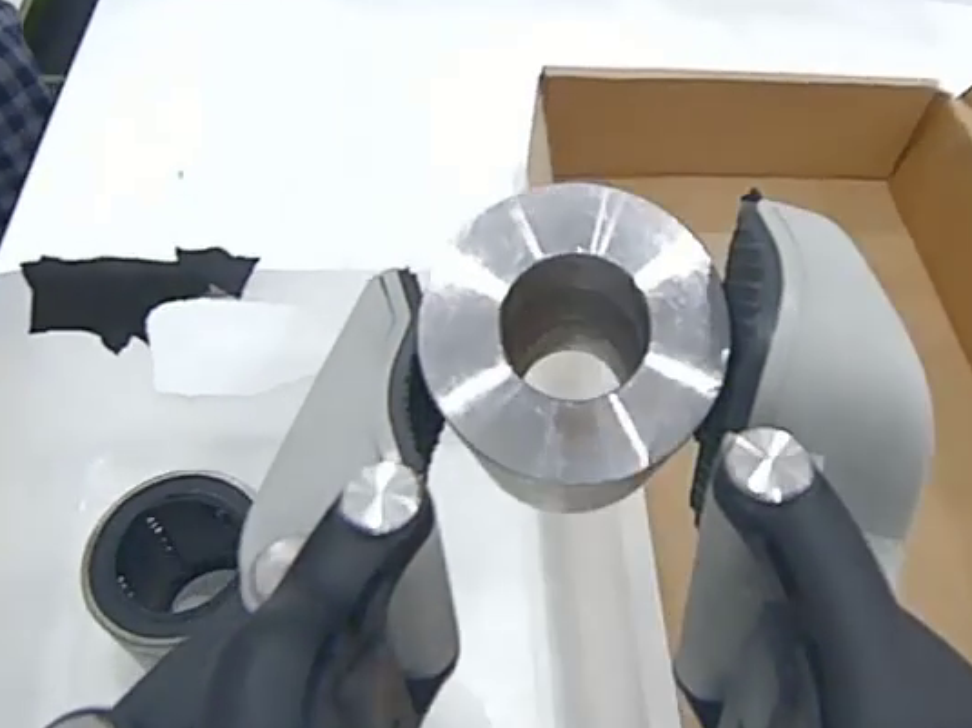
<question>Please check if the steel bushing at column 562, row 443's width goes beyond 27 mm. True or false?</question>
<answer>true</answer>
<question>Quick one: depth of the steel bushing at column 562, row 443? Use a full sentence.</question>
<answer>The depth of the steel bushing at column 562, row 443 is 107 mm.</answer>
